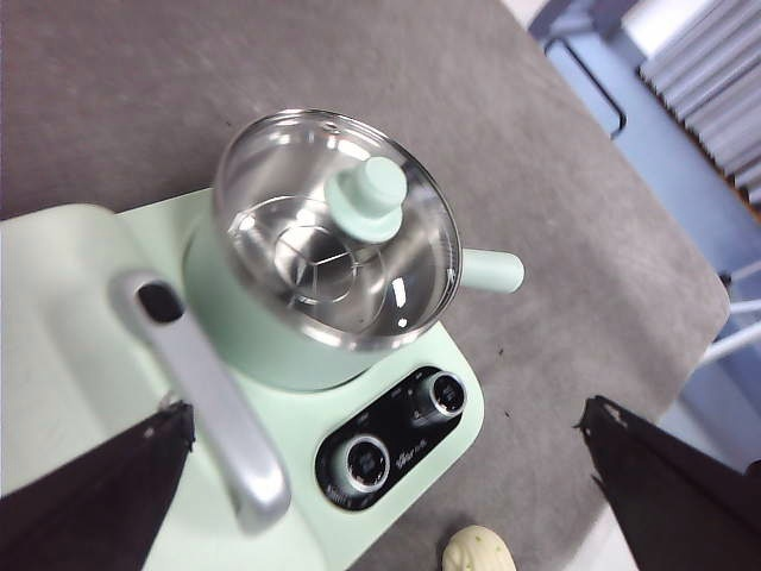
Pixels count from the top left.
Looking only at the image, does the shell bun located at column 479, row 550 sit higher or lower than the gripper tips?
lower
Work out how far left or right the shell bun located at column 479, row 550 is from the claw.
6.7 centimetres right
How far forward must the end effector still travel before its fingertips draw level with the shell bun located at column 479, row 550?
20.7 centimetres
